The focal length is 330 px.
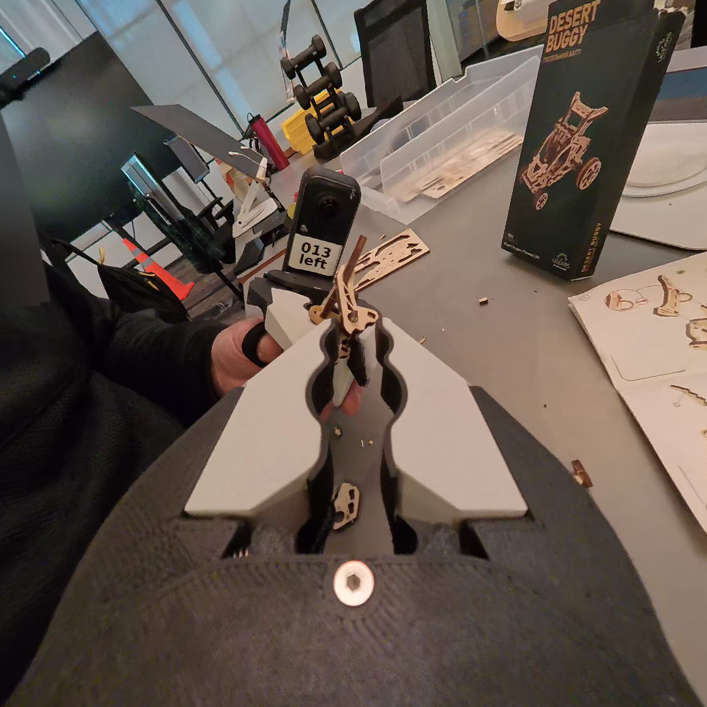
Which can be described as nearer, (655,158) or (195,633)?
(195,633)

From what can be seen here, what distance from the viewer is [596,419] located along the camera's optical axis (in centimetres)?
20.2

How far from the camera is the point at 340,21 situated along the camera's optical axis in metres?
4.096

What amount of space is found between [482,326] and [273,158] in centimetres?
153.4

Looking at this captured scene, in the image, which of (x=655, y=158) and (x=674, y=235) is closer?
(x=674, y=235)

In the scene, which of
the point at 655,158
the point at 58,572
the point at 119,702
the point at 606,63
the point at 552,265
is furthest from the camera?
the point at 655,158

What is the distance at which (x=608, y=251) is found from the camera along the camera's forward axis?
11.25 inches

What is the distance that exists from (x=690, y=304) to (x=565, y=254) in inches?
3.49

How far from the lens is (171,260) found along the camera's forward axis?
15.894 ft

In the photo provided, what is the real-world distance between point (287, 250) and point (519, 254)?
0.220 meters

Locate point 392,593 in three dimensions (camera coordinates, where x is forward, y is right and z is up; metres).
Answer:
(0.048, 0.006, -0.035)

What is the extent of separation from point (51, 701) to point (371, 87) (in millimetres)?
2080

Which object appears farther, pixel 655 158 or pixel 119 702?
pixel 655 158

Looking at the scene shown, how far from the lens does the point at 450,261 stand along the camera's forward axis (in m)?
0.395

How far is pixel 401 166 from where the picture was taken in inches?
18.09

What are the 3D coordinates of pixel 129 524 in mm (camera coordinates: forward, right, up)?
(61, -41, -31)

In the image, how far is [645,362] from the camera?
8.07 inches

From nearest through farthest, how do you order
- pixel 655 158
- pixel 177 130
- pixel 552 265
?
pixel 552 265
pixel 655 158
pixel 177 130

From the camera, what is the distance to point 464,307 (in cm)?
32.8

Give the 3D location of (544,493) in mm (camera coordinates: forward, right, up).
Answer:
(66, 38, -28)

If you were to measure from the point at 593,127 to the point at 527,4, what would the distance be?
0.489 ft

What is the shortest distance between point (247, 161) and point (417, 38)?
3.113 ft

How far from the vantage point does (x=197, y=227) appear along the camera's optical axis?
198.6cm
